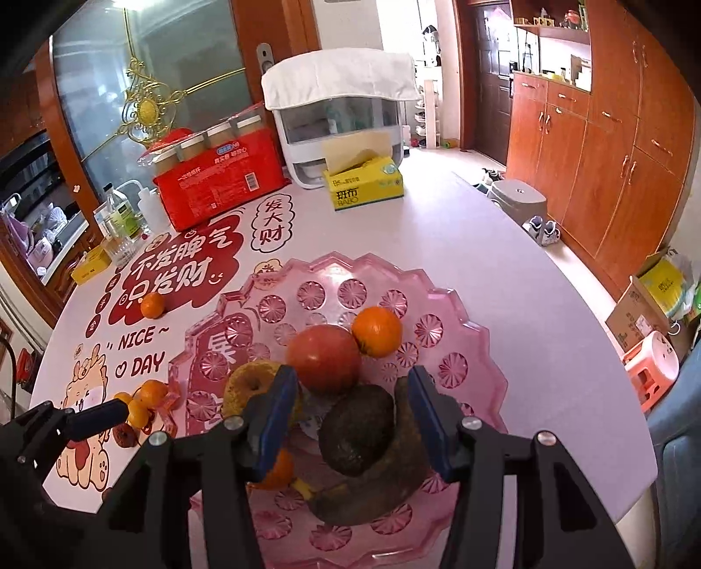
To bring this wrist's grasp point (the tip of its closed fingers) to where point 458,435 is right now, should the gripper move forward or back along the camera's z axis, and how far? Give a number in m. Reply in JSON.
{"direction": "back", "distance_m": 0.057}

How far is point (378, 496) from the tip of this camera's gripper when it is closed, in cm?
8.5

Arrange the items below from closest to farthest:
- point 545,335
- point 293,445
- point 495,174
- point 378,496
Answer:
point 378,496
point 293,445
point 545,335
point 495,174

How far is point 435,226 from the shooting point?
0.400m

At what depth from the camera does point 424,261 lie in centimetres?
35.0

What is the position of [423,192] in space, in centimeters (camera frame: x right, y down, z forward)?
(14.0, -21.1, 47.6)

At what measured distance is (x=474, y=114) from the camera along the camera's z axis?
2.285m

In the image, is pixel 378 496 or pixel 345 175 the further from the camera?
pixel 345 175

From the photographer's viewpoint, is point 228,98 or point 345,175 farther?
point 228,98

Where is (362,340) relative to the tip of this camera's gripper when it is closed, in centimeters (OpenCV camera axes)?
(0.8, -0.4, 9.1)

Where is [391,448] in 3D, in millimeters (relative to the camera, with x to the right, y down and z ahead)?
(26, 96, 155)

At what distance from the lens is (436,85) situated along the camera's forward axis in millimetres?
2169

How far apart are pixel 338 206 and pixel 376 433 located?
1.287 ft

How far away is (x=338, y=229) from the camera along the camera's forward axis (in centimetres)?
42.6

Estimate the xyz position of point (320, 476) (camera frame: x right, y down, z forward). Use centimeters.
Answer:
(-2.6, 14.8, 19.0)

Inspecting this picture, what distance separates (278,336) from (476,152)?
3.273 meters

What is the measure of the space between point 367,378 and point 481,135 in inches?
128.81

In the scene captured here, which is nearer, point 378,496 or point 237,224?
point 378,496

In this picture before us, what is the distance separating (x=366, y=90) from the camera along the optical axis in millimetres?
379

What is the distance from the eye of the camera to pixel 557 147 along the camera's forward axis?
1.111 metres

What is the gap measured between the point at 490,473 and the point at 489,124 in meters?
3.256

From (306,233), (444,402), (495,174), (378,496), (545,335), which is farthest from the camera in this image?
(495,174)

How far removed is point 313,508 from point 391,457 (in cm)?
6.8

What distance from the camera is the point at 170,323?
0.341m

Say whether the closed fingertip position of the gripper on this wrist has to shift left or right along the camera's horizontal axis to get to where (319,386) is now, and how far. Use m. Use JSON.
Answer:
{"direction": "left", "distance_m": 0.027}

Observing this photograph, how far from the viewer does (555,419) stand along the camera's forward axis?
18.7 centimetres

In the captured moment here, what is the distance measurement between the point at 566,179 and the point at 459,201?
1493 mm
